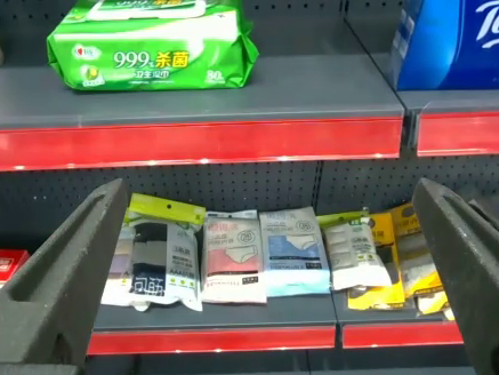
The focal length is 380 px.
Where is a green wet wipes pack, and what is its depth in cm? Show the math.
Pixel: (152, 46)
Edges: (47, 45), (256, 45)
Size in pixels = 256 − 47 = 209 px
Physical size ≈ 20.4 cm
Distance = focal length × physical size ÷ size in pixels = 380 × 20.4 ÷ 209 = 37.1 cm
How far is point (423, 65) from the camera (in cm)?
36.6
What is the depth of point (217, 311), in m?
0.682
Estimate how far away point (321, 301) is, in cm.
69.3
